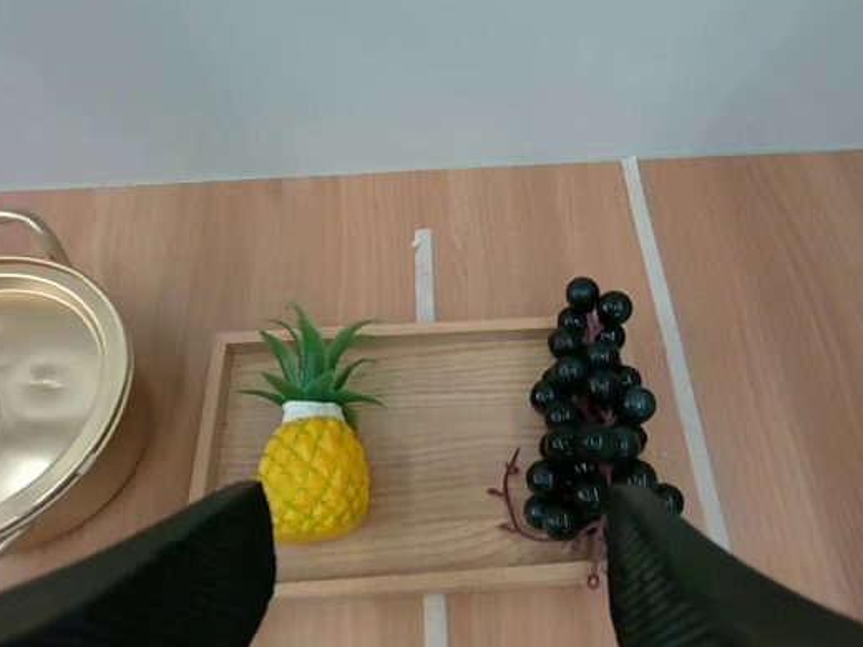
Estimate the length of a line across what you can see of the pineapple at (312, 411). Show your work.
True size ≈ 12.2 cm
Opposite edges: (305, 312), (323, 538)
Size in the image = √((323 − 305)² + (538 − 312)²) = 227 px
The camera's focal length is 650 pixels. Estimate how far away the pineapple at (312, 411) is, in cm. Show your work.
Distance from the camera = focal length × true size / size in the image = 650 × 12.2 / 227 = 34.9 cm
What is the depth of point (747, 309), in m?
0.44
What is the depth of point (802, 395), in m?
0.41
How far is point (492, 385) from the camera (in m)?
0.40
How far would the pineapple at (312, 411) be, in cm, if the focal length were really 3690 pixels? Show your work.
Distance from the camera = focal length × true size / size in the image = 3690 × 12.2 / 227 = 198.3 cm
